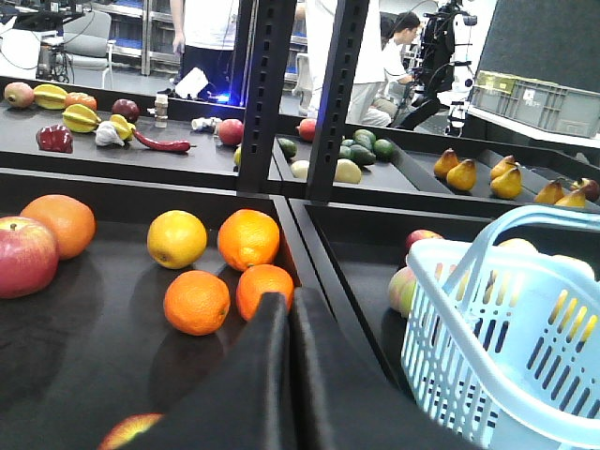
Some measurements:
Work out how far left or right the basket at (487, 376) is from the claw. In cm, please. Right: 14.0 centimeters
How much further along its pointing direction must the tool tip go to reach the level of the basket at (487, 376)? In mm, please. 155 millimeters
